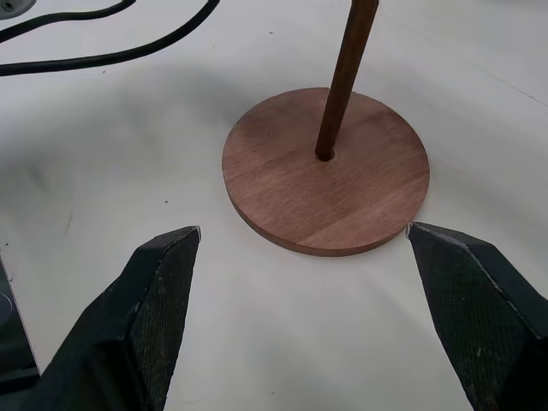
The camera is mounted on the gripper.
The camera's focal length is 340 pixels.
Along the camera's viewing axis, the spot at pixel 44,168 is 24.3 cm out.
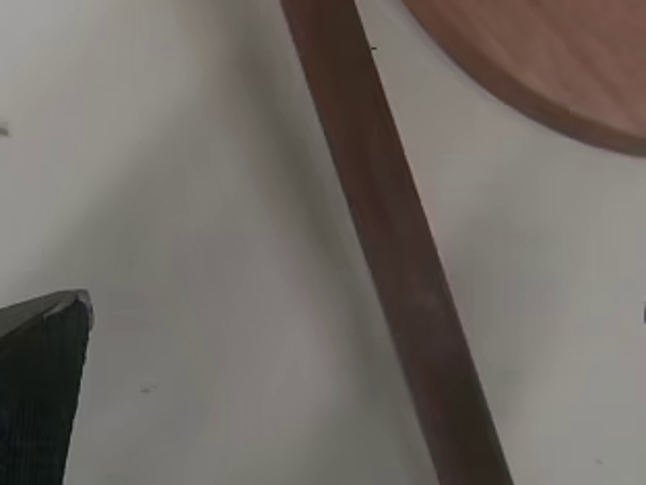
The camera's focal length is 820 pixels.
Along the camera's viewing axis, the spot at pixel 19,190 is 16.3 cm out.
